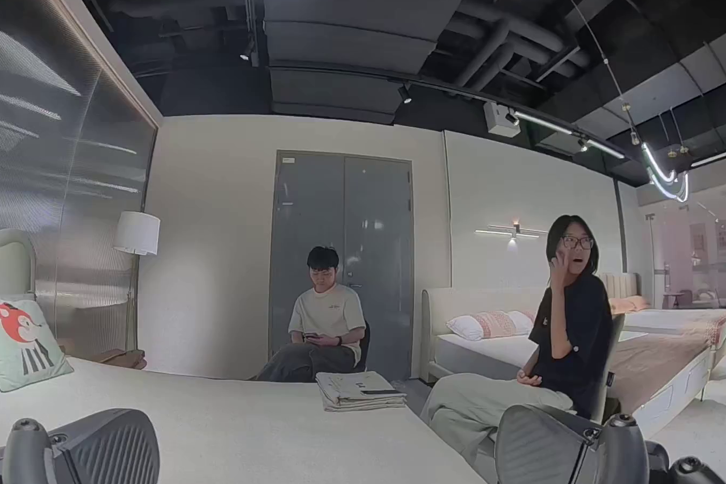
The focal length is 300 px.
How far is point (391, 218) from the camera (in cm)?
307.8
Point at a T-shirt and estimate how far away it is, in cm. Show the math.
Location: (334, 312)
Edges: (293, 310), (361, 310)
Span in the image = 361 − 293 = 68 px
Real span ≈ 44.9 cm
Depth = focal length × real span ÷ span in the image = 300 × 44.9 ÷ 68 = 198.1 cm
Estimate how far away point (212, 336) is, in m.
2.72
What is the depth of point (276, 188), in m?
2.96
